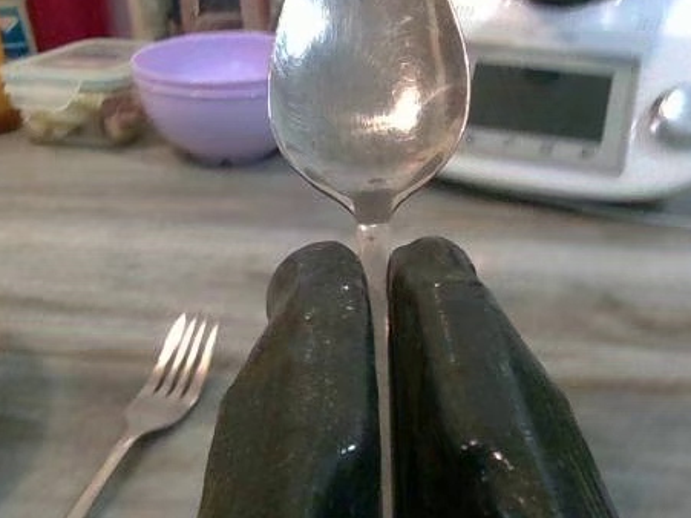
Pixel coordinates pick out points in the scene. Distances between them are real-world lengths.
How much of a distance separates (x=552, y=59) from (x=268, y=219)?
21.7 cm

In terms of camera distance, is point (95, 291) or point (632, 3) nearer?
point (95, 291)

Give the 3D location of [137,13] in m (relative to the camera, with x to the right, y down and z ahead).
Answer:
(-0.232, -0.275, 0.689)

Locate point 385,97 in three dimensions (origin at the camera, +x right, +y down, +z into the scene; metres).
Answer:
(0.008, -0.031, 0.118)

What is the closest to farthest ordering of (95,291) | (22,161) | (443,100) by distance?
(443,100) < (95,291) < (22,161)

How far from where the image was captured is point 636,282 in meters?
0.339

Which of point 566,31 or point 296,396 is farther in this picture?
point 566,31

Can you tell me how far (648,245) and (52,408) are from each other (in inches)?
13.00

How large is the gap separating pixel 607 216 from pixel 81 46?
18.17 inches

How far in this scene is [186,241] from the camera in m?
0.365

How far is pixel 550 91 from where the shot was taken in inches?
16.20

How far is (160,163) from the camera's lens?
0.472 meters

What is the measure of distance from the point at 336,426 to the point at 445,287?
0.028 meters

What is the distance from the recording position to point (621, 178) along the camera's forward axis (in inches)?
15.27

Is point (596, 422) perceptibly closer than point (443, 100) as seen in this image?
No

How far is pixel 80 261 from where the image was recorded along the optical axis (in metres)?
0.341

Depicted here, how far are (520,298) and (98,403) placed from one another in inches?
8.07

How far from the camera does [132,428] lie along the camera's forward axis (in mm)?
231

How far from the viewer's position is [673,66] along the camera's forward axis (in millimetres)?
397

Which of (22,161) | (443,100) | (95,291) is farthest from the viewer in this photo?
(22,161)

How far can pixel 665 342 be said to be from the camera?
29.4 centimetres

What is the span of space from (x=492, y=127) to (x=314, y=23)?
315mm

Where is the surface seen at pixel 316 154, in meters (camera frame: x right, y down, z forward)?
(-0.006, -0.021, 0.126)
